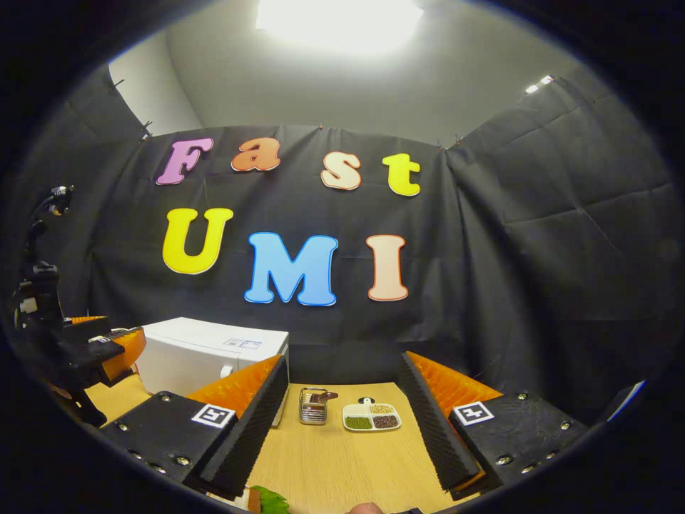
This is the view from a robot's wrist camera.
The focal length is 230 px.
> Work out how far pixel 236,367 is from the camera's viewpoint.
40.1 cm from the camera.
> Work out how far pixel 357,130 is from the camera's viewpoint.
106.6 cm from the camera.
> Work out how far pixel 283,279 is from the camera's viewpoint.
82.1 cm from the camera.
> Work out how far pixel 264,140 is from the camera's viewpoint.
94.5 cm from the camera.
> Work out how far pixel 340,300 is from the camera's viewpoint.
83.7 cm from the camera.
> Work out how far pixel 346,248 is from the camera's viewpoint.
89.1 cm from the camera.
